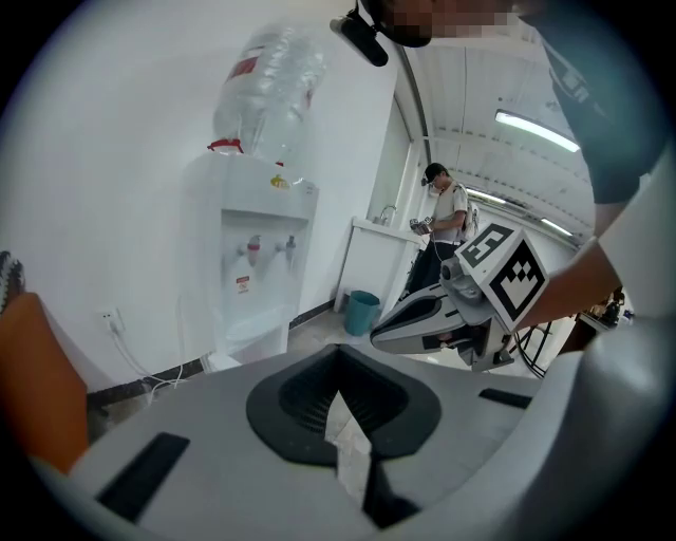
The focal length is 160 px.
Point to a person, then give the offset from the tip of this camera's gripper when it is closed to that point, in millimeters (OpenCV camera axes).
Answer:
[444,216], offset (931, -490, 1091)

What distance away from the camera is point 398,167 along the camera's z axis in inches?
80.39

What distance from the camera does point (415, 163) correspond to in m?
2.372

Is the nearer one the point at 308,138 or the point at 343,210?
the point at 308,138

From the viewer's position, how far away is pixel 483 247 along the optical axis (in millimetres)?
123

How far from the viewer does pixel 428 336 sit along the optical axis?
0.454 feet

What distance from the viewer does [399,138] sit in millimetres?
1793

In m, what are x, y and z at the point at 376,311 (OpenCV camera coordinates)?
(0.283, 0.314, 1.072)

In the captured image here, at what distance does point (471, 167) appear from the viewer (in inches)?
98.29

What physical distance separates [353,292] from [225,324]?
0.939 metres

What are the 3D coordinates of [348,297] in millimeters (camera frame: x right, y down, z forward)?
(101, 262, 1322)

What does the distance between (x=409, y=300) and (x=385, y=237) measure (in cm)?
94.7

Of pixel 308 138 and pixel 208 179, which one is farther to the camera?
pixel 308 138

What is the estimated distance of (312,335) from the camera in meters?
1.014

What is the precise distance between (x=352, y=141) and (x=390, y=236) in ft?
2.199

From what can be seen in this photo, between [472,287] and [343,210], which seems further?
[343,210]

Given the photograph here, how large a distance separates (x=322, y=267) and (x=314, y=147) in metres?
0.711

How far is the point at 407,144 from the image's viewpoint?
2.094m
